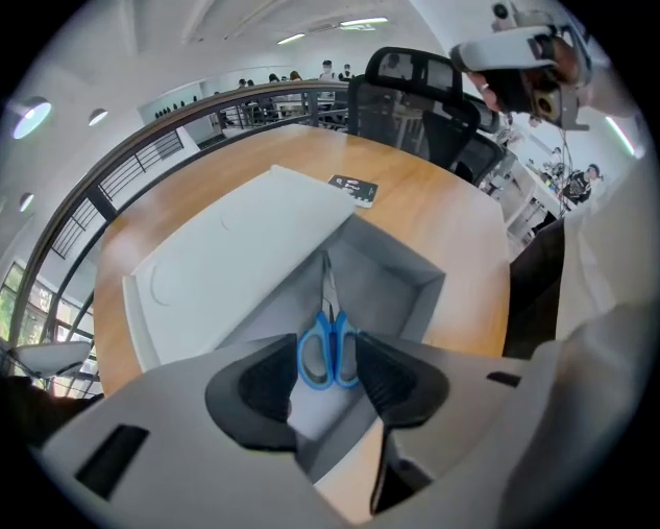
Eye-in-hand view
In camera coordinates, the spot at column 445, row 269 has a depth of 0.216 meters.
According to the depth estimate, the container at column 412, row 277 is 0.179 meters from the camera.
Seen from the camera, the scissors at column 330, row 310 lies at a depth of 0.165 meters.
